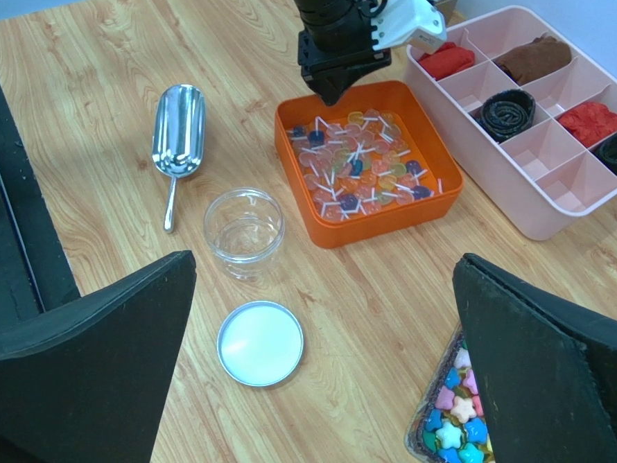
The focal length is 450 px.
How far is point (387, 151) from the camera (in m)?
0.591
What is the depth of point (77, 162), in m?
0.545
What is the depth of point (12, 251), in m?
0.476
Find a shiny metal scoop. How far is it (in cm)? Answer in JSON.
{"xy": [179, 129], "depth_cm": 51.9}
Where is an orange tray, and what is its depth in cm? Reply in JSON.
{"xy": [386, 96], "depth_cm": 60.9}
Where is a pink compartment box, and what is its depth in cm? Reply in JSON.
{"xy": [540, 191], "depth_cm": 48.9}
